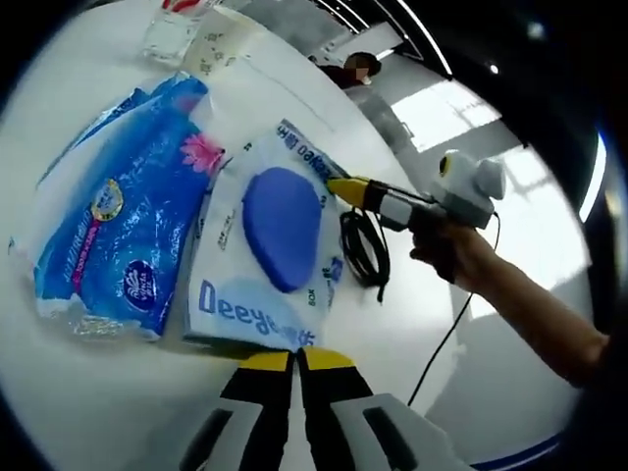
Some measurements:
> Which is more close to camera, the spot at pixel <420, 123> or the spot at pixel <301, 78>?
the spot at pixel <301, 78>
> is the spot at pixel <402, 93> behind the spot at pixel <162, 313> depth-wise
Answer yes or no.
yes
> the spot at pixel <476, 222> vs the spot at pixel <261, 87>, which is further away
the spot at pixel <261, 87>
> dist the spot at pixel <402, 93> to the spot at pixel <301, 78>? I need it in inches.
127.9 inches
